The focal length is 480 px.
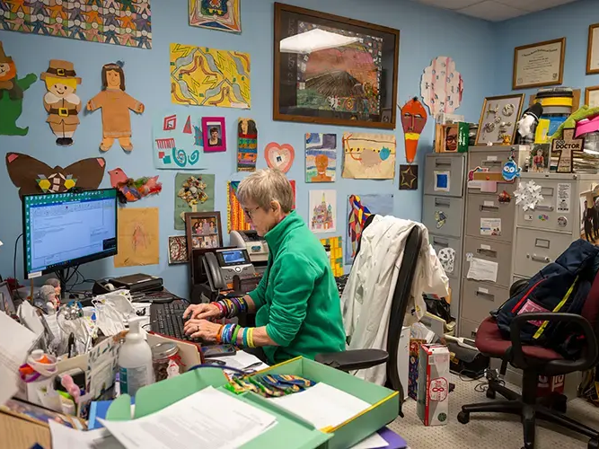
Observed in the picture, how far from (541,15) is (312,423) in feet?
12.9

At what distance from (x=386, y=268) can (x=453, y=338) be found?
168 cm

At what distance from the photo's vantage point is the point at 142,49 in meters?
2.55

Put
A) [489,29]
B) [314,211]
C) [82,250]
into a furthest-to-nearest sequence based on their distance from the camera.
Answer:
[489,29]
[314,211]
[82,250]

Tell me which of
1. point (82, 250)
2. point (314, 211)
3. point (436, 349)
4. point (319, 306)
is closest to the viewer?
point (319, 306)

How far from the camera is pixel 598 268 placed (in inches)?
89.1

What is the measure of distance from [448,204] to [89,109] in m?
2.53

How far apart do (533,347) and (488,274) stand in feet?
3.64

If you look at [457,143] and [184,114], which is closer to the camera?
[184,114]

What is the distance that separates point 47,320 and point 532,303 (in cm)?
219

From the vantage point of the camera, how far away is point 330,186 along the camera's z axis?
10.9ft

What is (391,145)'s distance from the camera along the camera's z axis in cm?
357

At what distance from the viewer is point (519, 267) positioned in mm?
3216

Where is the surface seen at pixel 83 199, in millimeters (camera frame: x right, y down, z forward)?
(-936, -107, 2122)

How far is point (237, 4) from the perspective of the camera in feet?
9.19

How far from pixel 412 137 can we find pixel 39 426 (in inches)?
129

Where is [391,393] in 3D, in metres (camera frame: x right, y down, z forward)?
(0.20, 0.37, 1.06)

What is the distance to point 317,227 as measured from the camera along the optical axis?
3287 mm

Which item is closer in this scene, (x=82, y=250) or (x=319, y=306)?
(x=319, y=306)

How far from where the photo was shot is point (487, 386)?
304cm

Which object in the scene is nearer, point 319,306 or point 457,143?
point 319,306

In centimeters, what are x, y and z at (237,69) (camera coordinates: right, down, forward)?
(-36, -91, 284)

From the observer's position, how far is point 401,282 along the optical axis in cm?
174
